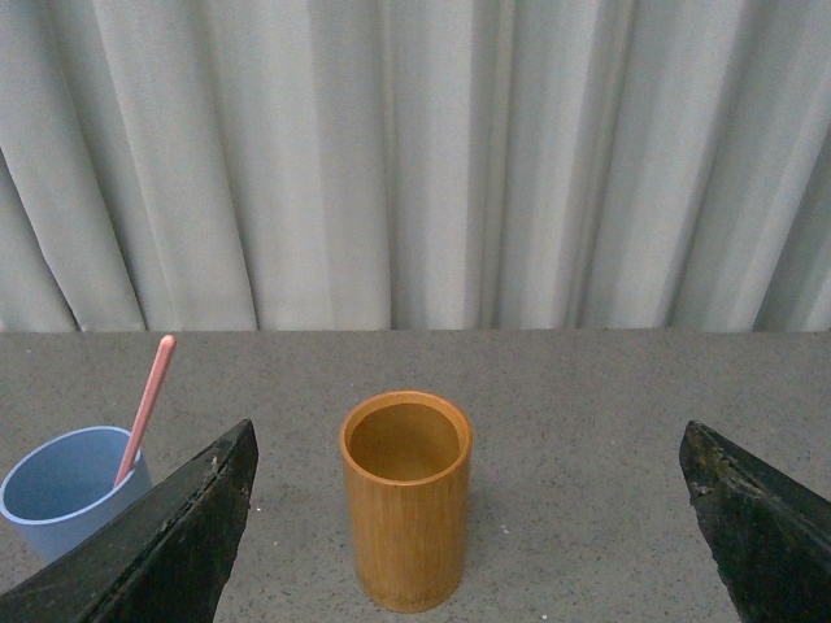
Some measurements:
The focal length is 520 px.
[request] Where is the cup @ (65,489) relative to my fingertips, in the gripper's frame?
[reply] left: 24.7 centimetres, down: 20.6 centimetres, forward: 16.6 centimetres
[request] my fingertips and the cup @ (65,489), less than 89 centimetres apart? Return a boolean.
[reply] true
